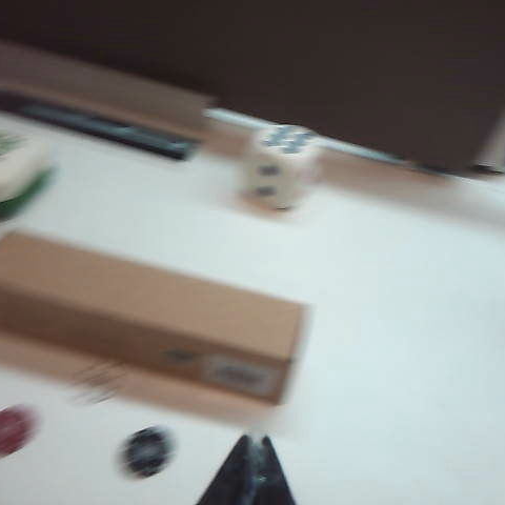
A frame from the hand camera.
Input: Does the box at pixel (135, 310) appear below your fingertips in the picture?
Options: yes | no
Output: no
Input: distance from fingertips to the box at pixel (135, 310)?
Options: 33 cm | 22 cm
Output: 33 cm
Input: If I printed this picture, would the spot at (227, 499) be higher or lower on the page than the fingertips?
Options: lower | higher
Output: lower
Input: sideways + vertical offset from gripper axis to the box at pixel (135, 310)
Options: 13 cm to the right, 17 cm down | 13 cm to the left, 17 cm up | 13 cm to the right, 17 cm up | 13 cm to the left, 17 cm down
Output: 13 cm to the left, 17 cm down
